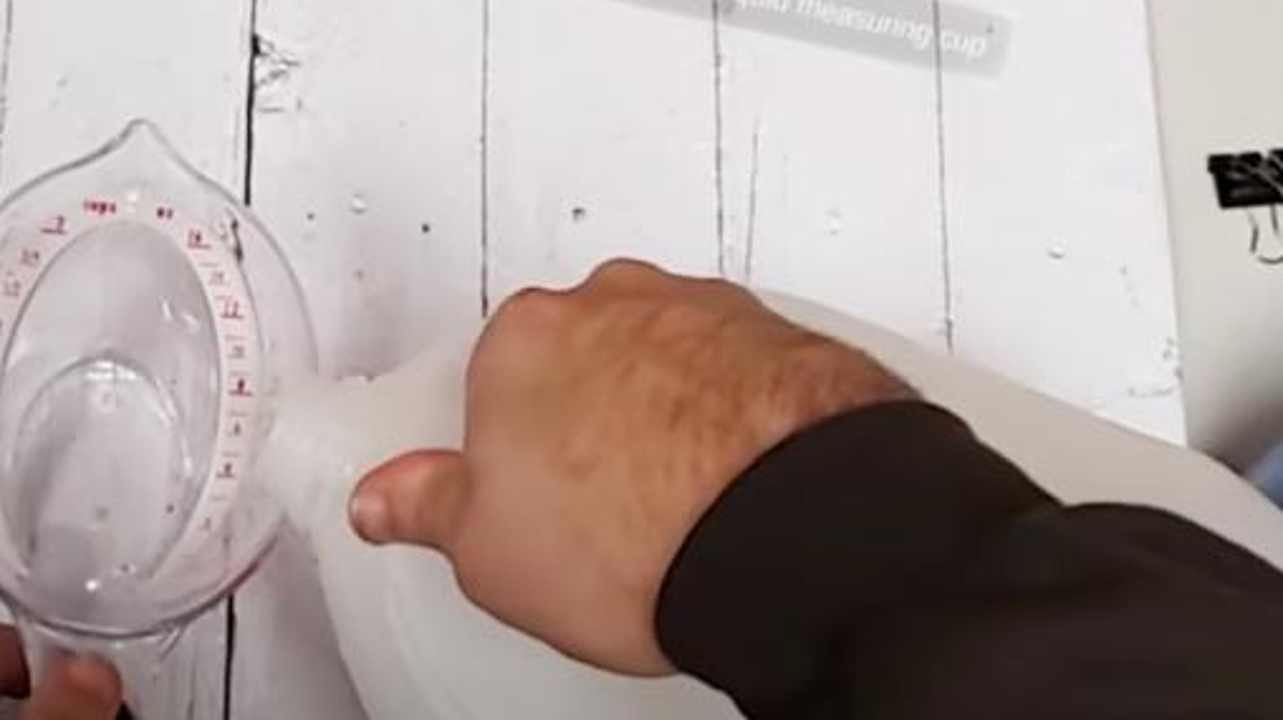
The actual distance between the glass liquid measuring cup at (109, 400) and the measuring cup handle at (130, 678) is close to 3.2 inches.
